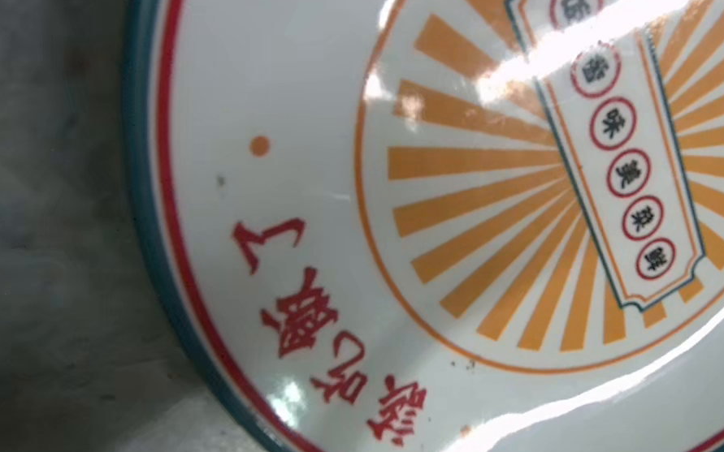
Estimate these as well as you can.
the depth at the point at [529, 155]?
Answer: About 11.9 cm.
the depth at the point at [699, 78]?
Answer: About 11.6 cm.
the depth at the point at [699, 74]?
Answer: About 11.6 cm.
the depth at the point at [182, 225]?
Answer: About 10.3 cm.
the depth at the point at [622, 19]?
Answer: About 10.9 cm.
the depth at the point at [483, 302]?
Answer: About 12.9 cm.
